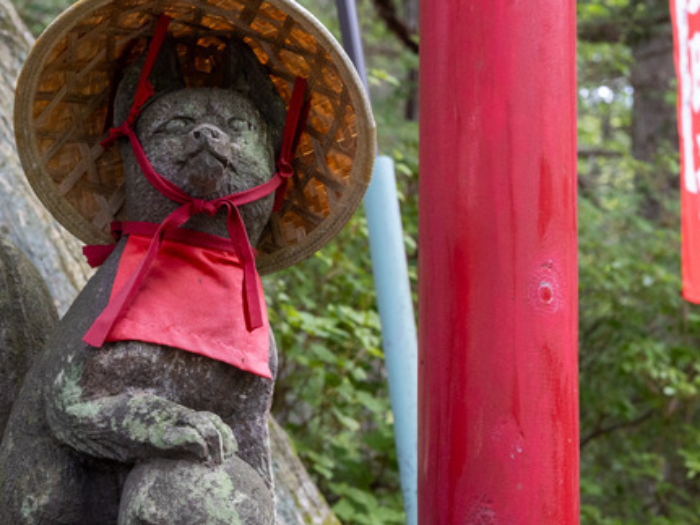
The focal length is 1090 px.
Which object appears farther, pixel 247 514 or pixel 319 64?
pixel 319 64

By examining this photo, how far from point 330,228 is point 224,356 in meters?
0.44

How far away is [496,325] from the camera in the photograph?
2213 millimetres

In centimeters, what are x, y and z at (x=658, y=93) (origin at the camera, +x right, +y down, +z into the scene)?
(238, -130, 842)

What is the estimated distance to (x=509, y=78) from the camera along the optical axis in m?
2.30

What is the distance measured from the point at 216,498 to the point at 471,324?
2.11ft

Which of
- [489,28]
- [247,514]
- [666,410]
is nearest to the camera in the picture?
[247,514]

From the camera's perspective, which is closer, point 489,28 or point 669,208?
point 489,28

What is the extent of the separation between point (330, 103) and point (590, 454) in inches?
246

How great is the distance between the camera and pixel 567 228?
2.28m

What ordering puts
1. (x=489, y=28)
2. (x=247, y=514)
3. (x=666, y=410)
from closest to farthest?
1. (x=247, y=514)
2. (x=489, y=28)
3. (x=666, y=410)

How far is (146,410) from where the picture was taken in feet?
6.55

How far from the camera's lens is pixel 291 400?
560 centimetres

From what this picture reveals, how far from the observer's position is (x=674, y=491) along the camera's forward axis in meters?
7.26

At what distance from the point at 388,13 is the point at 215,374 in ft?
20.2

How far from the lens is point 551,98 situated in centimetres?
231

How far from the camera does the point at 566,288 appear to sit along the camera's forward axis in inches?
89.0

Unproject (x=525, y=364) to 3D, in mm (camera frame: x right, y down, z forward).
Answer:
(353, 206, 2188)

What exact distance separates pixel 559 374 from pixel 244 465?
0.67m

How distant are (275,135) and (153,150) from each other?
0.28 m

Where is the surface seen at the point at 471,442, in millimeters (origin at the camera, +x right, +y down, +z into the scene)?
(244, 361, 2177)

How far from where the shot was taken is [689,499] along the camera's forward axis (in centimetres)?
717

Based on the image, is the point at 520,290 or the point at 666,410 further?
the point at 666,410
